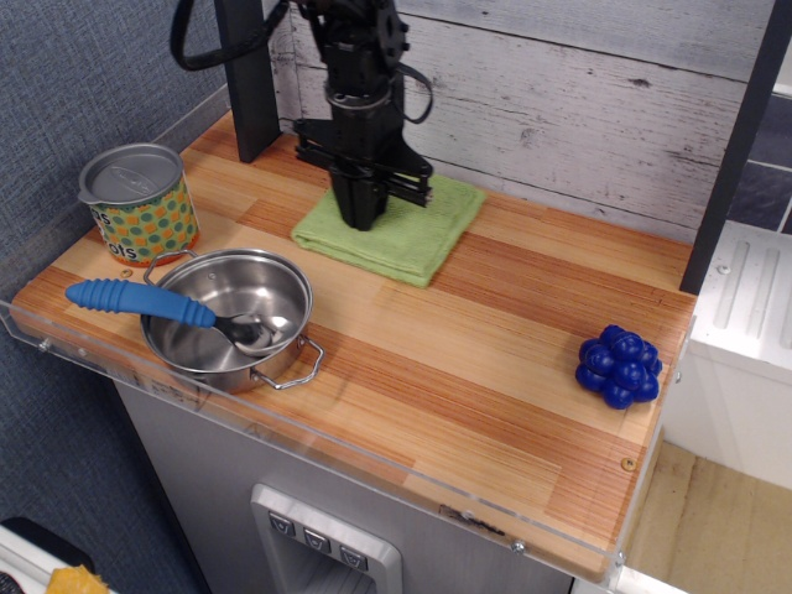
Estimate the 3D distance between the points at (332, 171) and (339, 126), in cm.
3.8
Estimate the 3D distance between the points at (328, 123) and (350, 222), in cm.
7.0
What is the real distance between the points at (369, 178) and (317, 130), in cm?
5.0
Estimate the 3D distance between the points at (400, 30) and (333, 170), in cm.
10.2
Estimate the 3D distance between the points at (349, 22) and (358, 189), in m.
0.121
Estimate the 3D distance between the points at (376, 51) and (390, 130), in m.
0.064
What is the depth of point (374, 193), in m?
0.492
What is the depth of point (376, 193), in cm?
49.2
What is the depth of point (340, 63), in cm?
43.2
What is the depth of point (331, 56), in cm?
43.0
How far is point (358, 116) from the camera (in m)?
0.455
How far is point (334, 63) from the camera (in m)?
0.433
